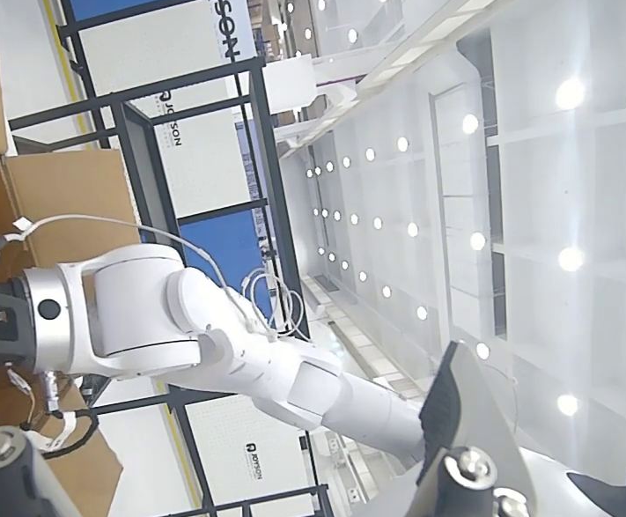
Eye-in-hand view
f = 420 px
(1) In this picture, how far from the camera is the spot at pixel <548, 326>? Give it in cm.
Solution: 558.0 cm
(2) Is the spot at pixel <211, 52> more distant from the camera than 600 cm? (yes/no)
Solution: No
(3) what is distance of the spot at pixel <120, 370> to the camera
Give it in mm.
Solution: 270 mm
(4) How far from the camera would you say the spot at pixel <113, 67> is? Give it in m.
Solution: 2.834 m
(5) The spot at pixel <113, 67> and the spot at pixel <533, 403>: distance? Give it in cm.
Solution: 610.4 cm
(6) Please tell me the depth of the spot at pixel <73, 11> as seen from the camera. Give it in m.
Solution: 2.714 m
